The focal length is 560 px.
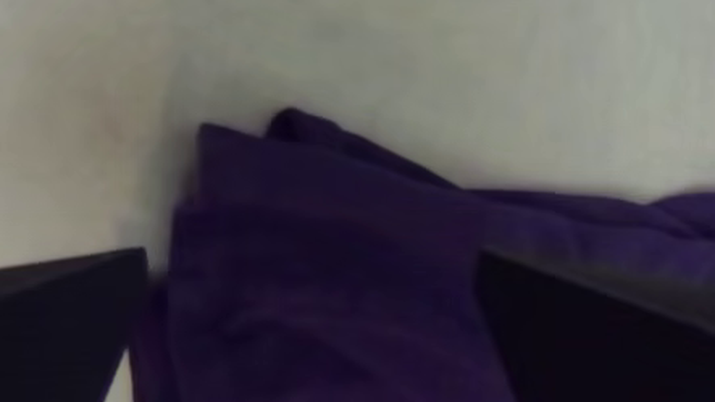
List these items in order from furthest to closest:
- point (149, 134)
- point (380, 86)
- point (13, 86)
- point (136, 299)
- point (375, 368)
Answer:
point (375, 368) → point (380, 86) → point (149, 134) → point (13, 86) → point (136, 299)

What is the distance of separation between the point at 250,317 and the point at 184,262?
0.030 m

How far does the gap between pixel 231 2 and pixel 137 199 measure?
0.216 ft

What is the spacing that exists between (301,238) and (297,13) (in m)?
0.072

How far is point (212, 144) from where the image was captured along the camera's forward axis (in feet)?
0.526

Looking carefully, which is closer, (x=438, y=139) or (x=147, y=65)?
(x=147, y=65)

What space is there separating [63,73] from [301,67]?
7.4 centimetres

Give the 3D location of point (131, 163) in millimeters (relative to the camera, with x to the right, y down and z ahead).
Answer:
(-66, -10, 154)

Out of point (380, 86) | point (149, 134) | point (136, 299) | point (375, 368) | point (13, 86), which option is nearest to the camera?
point (136, 299)

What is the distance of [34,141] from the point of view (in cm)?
13.8

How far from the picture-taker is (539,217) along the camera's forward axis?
0.227m

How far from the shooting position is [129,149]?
153 millimetres

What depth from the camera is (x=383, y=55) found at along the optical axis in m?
0.185

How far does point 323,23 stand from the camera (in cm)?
17.2

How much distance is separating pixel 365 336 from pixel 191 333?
0.213ft

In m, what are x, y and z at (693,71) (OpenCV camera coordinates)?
(0.211, -0.072, 0.295)

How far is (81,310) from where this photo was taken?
71 millimetres

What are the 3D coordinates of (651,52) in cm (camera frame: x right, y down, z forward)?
(16.2, -7.5, 26.6)

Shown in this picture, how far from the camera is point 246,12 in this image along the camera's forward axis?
158mm

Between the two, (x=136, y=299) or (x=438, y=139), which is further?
(x=438, y=139)

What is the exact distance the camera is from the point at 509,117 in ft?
0.728

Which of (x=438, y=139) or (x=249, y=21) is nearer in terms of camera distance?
(x=249, y=21)

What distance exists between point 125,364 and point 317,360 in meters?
0.069
